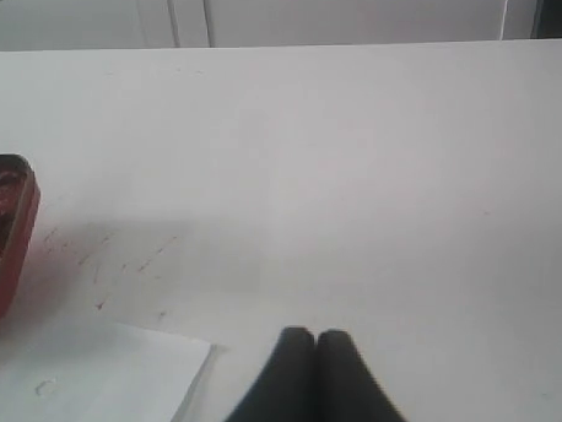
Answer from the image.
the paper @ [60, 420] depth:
31.9 cm
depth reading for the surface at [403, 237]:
41.0 cm
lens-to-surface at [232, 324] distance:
36.5 cm
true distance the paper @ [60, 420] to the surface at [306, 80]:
42.8 cm
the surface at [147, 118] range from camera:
59.9 cm
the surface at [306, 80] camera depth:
64.1 cm
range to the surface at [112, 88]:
65.9 cm
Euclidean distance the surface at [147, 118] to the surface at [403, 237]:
30.4 cm
